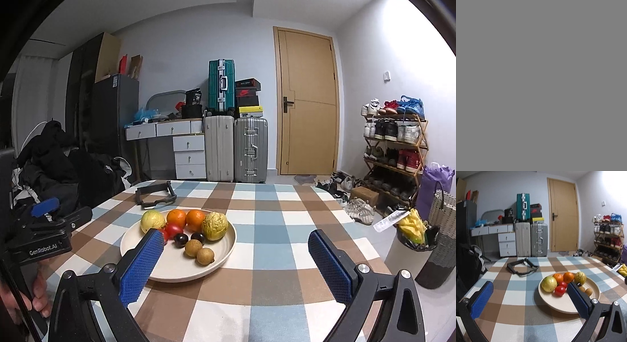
Does the cream plate seen at (594, 292) fall at a range of less than 20 in from the camera?
Answer: Yes
how much further back is the point at (558, 251) compared to the point at (469, 234)
A rough figure will do.
Answer: 41 in.
What's the camera depth reading for the point at (517, 225)? A rough figure will do.
Answer: About 62 in.
i need the depth for the point at (544, 282)
A rough figure will do.
Answer: The camera is 10 in from the point at (544, 282).
